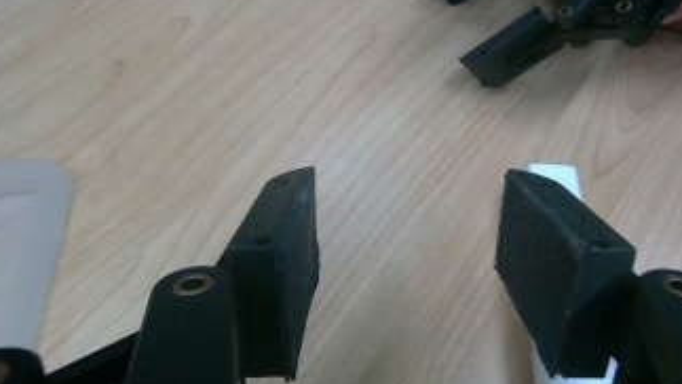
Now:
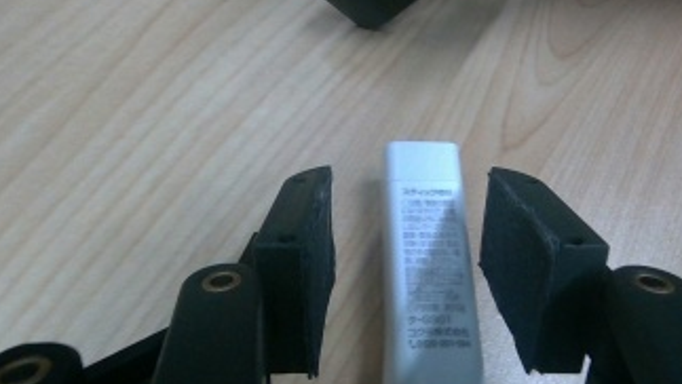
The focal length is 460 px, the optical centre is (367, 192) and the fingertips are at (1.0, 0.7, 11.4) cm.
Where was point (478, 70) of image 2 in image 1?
[573, 118]
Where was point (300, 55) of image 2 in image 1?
[443, 104]
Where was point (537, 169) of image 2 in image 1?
[621, 191]
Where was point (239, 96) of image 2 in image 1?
[403, 129]
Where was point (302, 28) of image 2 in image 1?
[442, 85]
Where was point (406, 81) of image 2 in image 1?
[521, 124]
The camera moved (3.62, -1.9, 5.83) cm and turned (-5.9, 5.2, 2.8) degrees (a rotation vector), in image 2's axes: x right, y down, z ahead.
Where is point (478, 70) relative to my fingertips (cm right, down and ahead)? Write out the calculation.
Same point in image 1: (573, 118)
Lens distortion: small
With the camera's turn undone = (573, 118) rotated by (5.9, -5.2, -2.8) degrees = (524, 63)
Shift in x = 524 - 478 = 46 px
Pixels from centre = 524 - 367 = 157 px
Depth = (focal length * move right - pixels from centre * move ahead) / shift = (460 * 3.62 - 157 * 5.83) / 46 = (1665.2 - 915.31) / 46 = 749.89 / 46 = 16.3 cm
Right of the camera = (x - centre x) * depth / focal length = (478 - 367) * 16.3 / 460 = 3.9 cm
Down from the camera = (y - centre y) * depth / focal length = (70 - 192) * 16.3 / 460 = -4.3 cm
From the fingertips = (right, down, depth) - fingertips = (3.9, -4.3, 16.3) - (1.0, 0.7, 11.4) = (2.9, -5.0, 4.9) cm
Between the fingers? no
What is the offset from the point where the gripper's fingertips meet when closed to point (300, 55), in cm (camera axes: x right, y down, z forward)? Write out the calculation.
Same point in image 1: (443, 104)
Lens distortion: small
With the camera's turn undone = (443, 104) rotated by (5.9, -5.2, -2.8) degrees = (396, 52)
Shift in x = 396 - 300 = 96 px
Pixels from centre = 396 - 367 = 29 px
Depth = (focal length * move right - pixels from centre * move ahead) / shift = (460 * 3.62 - 29 * 5.83) / 96 = (1665.2 - 169.07) / 96 = 1496.13 / 96 = 15.6 cm
Right of the camera = (x - centre x) * depth / focal length = (300 - 367) * 15.6 / 460 = -2.3 cm
Down from the camera = (y - centre y) * depth / focal length = (55 - 192) * 15.6 / 460 = -4.6 cm
From the fingertips = (right, down, depth) - fingertips = (-2.3, -4.6, 15.6) - (1.0, 0.7, 11.4) = (-3.3, -5.3, 4.2) cm
Between the fingers? no
